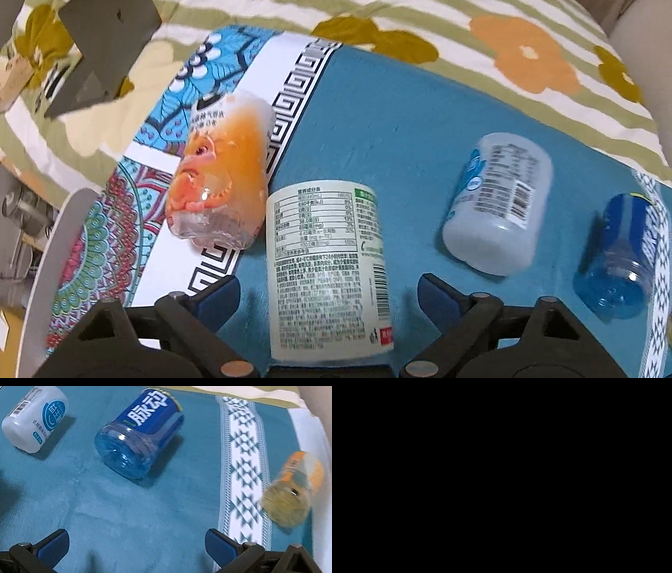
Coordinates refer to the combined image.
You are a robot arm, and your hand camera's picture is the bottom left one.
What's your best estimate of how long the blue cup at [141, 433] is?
It comes to about 0.103m.

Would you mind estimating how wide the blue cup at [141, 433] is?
It's about 0.055m across.

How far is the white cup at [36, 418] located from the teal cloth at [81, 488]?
Close to 0.094m.

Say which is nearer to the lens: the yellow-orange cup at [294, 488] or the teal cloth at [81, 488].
Looks like the yellow-orange cup.

